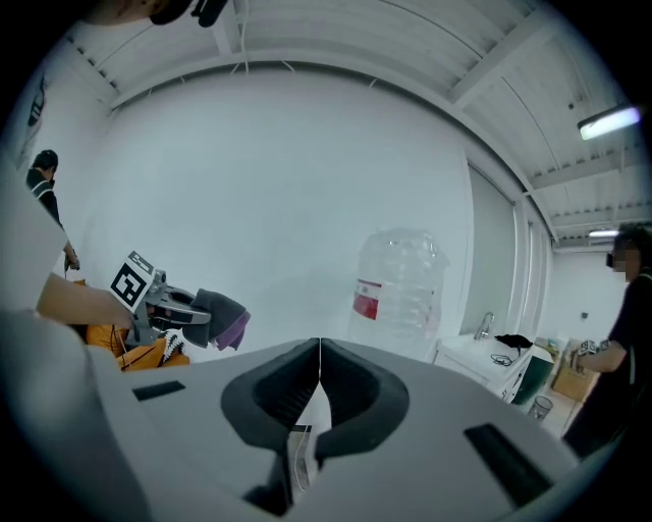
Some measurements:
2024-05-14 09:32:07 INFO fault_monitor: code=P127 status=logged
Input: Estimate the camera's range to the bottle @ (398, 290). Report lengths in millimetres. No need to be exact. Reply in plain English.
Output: The distance from the camera to the bottle @ (398, 290) comes out to 369 mm.
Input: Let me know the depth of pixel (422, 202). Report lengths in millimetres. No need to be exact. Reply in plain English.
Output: From the lens, pixel (422, 202) is about 815 mm away.
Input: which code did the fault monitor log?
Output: the fault monitor logged code P127.
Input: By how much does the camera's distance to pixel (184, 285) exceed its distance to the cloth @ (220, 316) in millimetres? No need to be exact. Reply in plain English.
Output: Pixel (184, 285) sits deeper in the scene than the cloth @ (220, 316), by 382 mm.
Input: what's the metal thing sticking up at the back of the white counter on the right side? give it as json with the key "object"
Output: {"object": "faucet"}
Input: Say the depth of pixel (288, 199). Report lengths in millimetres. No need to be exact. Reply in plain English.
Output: The photo places pixel (288, 199) at a depth of 710 mm.
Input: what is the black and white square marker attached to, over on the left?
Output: it's on the grey hand-held gripper that someone's arm is reaching toward.
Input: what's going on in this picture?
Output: it's a fisheye view from a gripper in a white room, with a big clear plastic bottle, another gripper on the left, a sink on the right and people standing on both sides.
